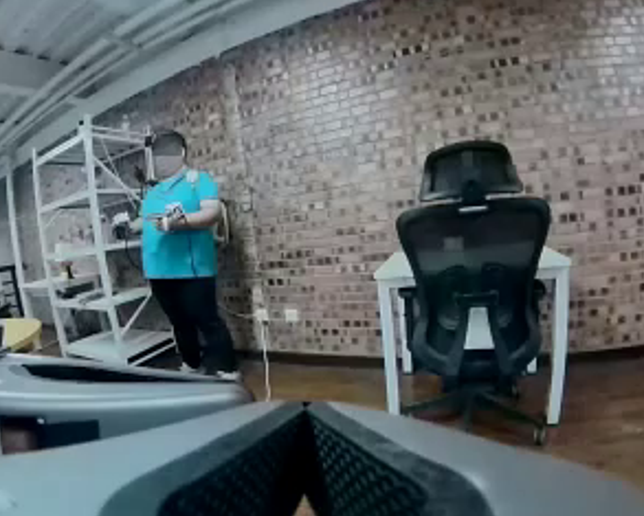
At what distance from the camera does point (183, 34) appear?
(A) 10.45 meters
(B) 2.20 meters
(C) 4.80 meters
B
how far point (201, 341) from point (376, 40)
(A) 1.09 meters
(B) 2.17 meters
B
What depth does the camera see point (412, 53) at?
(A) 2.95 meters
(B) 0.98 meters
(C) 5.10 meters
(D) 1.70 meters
D
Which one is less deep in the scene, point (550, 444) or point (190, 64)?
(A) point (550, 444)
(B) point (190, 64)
A
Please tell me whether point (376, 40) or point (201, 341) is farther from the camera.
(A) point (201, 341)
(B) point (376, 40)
A
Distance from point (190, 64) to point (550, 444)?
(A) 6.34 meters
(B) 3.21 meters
B
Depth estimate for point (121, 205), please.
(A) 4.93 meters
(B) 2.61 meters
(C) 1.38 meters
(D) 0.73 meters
B
